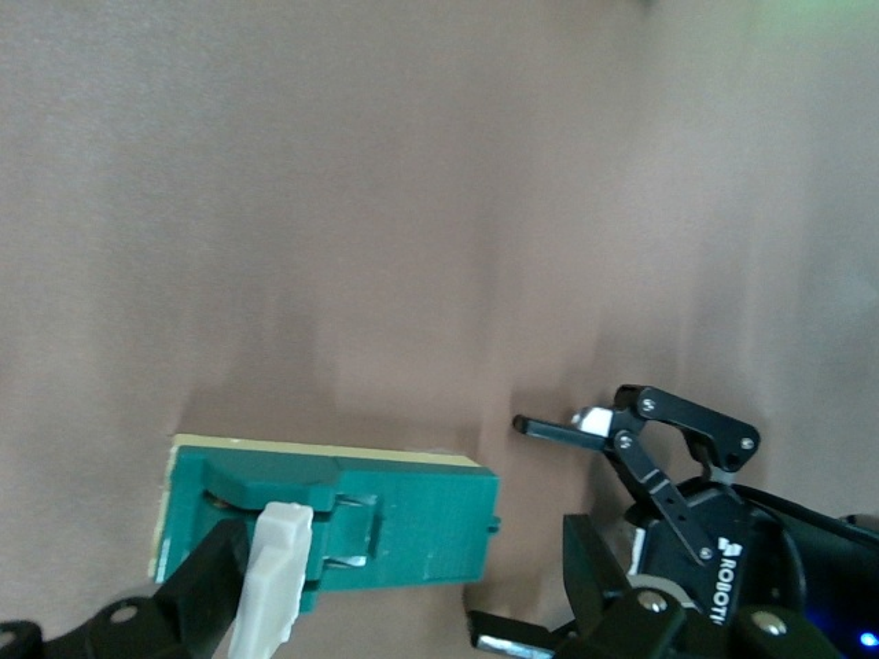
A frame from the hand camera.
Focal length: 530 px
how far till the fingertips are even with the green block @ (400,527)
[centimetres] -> 2.1
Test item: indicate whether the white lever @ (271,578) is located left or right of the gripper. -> left
